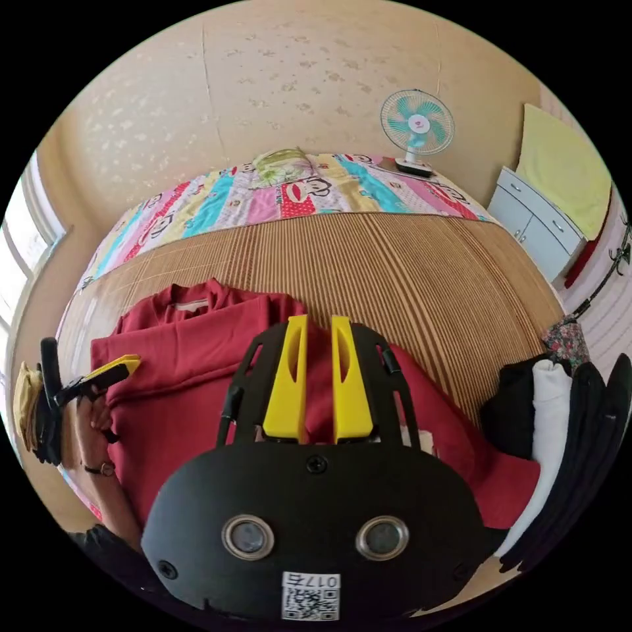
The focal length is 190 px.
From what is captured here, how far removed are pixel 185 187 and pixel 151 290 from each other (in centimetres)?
93.2

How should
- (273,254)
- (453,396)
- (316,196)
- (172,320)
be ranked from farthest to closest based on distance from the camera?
(316,196)
(273,254)
(172,320)
(453,396)

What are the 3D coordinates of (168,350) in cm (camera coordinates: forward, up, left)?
(29.4, -5.5, 29.4)

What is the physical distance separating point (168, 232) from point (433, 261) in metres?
0.933

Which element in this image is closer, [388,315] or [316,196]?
[388,315]

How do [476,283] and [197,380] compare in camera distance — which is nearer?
[197,380]

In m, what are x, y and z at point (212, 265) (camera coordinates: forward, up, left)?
(0.432, 0.150, 0.275)

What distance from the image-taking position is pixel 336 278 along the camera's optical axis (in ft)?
1.276

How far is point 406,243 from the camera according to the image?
17.58 inches

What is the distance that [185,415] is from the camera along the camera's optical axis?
0.252 m

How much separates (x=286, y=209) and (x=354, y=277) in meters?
0.394

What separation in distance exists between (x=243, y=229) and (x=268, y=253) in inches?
6.59

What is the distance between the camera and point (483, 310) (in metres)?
0.336

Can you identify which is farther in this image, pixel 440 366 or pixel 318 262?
pixel 318 262

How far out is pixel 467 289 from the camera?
0.367m

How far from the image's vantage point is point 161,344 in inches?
11.71

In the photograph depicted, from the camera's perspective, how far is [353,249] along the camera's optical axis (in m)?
0.434

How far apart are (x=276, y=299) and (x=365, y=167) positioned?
3.269 ft

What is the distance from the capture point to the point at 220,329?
0.309 metres

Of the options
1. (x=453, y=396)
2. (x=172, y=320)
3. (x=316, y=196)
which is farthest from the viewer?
(x=316, y=196)

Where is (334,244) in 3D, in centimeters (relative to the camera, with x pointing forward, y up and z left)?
(44.6, 19.8, -4.5)

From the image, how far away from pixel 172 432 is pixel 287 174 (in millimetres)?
985

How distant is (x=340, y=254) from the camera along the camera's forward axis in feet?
1.398
